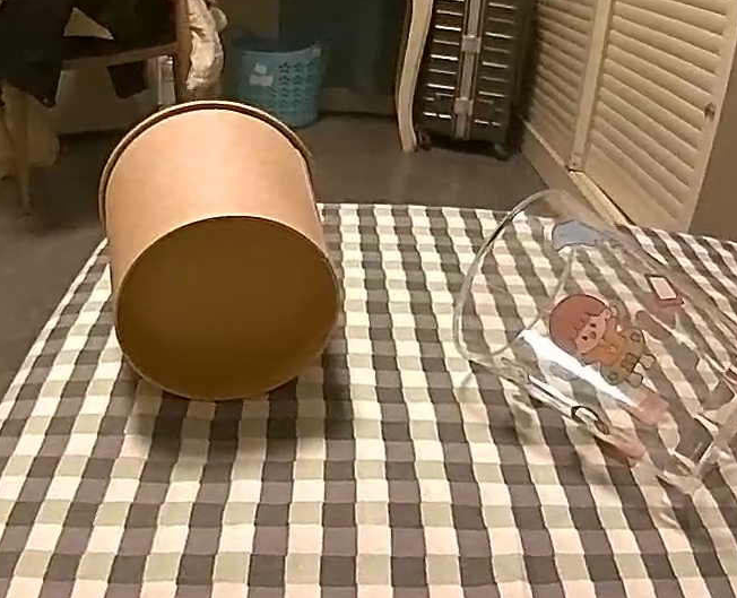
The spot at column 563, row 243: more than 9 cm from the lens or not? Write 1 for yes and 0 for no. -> 1
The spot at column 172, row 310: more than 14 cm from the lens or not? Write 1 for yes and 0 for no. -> 1
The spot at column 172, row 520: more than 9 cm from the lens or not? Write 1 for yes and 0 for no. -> 1
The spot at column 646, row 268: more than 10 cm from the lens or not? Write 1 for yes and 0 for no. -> 1
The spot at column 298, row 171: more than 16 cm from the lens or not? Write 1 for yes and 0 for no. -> 1
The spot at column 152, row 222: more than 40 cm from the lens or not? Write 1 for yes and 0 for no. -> 0
